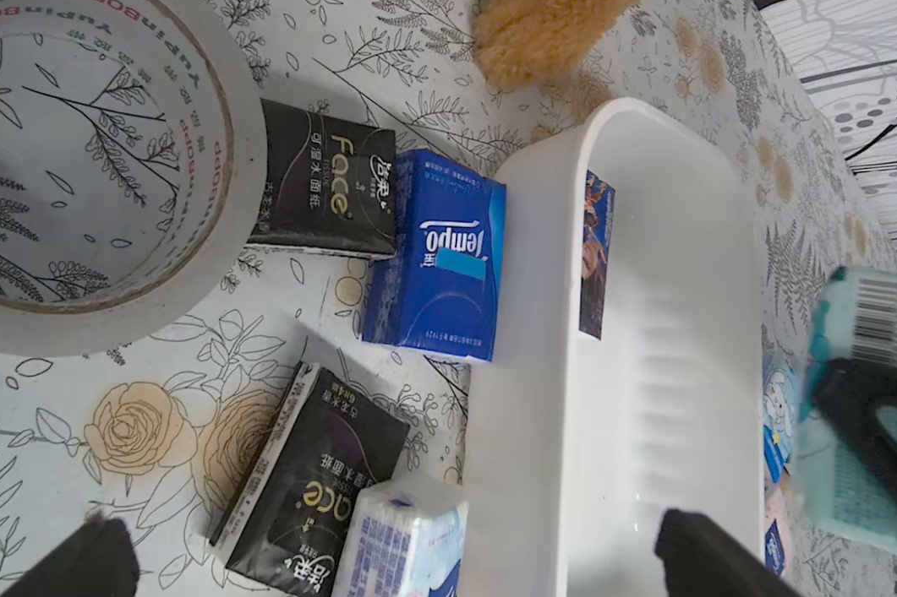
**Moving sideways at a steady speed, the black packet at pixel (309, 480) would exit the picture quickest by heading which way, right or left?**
left

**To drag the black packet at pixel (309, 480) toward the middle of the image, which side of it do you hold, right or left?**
right

